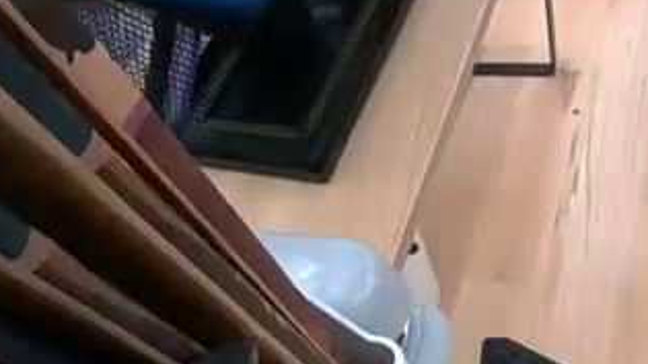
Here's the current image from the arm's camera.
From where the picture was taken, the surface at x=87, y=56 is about 8 cm away.
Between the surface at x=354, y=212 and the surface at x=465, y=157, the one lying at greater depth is the surface at x=465, y=157.
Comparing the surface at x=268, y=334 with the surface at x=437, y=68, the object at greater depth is the surface at x=437, y=68.
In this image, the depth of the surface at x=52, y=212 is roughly 9 cm.
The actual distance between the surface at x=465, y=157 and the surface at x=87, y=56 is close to 39 cm.
